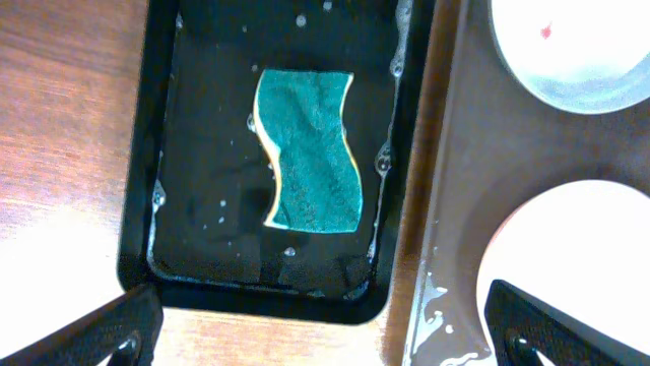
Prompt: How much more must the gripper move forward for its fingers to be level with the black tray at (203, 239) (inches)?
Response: 5.6 in from the fingertips.

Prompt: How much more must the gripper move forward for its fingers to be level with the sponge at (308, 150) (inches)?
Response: 6.7 in from the fingertips.

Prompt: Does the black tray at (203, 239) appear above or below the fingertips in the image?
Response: The black tray at (203, 239) appears above the fingertips in the image.

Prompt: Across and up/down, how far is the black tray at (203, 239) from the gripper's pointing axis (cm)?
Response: Go 9.6 cm left and 8.0 cm down.

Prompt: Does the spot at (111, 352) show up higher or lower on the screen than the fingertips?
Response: The spot at (111, 352) is lower in the image.

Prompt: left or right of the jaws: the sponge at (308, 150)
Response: Looks like left.

